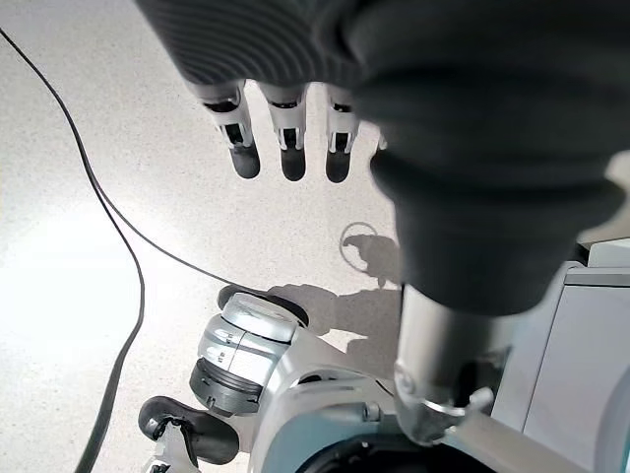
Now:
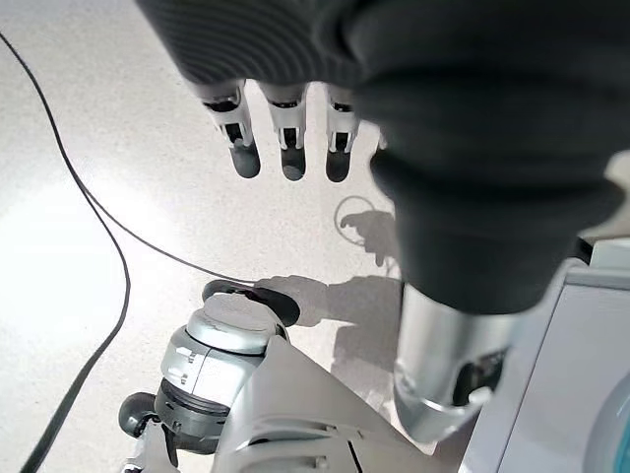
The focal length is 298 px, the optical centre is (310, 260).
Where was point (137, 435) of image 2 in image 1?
[156, 437]
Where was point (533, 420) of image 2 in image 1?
[543, 419]
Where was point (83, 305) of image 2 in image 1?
[104, 314]
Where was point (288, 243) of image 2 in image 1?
[298, 253]
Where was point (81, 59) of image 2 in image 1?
[107, 88]
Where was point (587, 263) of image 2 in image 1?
[585, 265]
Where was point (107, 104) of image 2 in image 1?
[131, 128]
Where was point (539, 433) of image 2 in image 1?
[550, 431]
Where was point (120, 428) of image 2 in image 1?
[140, 431]
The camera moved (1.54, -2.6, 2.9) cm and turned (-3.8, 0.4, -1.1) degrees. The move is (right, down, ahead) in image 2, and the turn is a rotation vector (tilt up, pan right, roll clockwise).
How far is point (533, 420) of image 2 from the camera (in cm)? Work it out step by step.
Match in image 1: (543, 419)
Lens distortion: small
Without the rotation = (543, 419) rotated by (3.8, -0.4, 1.1) degrees = (529, 398)
Shift in y = 398 - 420 = -22 px
Pixels from centre = 398 - 260 = 138 px
Depth = (focal length × move down - pixels from centre × move ahead) / shift = (298 × (-2.6) - 138 × 2.9) / (-22) = (-774.8 - 400.2) / (-22) = -1175 / (-22) = 53.4 cm
